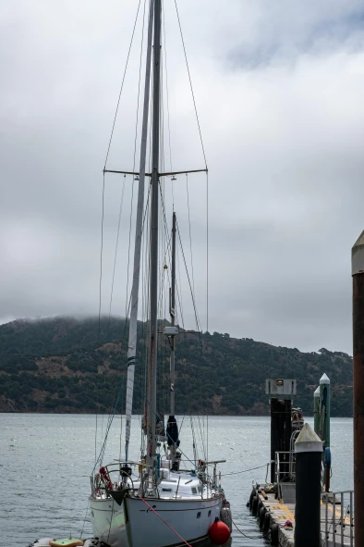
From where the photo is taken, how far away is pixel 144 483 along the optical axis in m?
22.7

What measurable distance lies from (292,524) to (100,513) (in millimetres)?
5579

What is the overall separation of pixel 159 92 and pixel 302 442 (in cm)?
1756

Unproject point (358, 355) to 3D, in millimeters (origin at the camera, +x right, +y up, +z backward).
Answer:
(1420, -659, -6681)

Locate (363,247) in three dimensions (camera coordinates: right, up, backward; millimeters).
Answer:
(1501, 214, -6849)

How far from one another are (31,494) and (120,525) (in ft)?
104

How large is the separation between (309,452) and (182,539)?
12.6 metres

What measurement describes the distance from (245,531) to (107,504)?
12.3m

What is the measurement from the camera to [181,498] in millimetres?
23485

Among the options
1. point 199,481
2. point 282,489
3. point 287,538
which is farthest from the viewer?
point 282,489

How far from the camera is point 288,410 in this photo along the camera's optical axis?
36.1 meters

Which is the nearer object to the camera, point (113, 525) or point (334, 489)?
point (113, 525)

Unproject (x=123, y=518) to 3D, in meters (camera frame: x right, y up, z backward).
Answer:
(-1.55, -6.46, -22.29)

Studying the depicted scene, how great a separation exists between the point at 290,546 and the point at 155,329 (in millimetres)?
7404

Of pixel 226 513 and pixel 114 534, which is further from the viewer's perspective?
pixel 226 513

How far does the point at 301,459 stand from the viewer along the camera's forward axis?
12.0 metres

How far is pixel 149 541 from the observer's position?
74.6 ft

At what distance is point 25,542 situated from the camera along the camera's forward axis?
31.6 meters

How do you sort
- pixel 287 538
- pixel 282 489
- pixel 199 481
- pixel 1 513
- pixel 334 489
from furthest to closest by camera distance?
1. pixel 334 489
2. pixel 1 513
3. pixel 282 489
4. pixel 199 481
5. pixel 287 538

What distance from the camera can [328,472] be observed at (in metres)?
30.0

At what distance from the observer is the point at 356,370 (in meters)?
6.67

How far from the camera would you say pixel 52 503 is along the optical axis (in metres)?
47.5

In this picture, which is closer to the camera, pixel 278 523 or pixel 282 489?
pixel 278 523
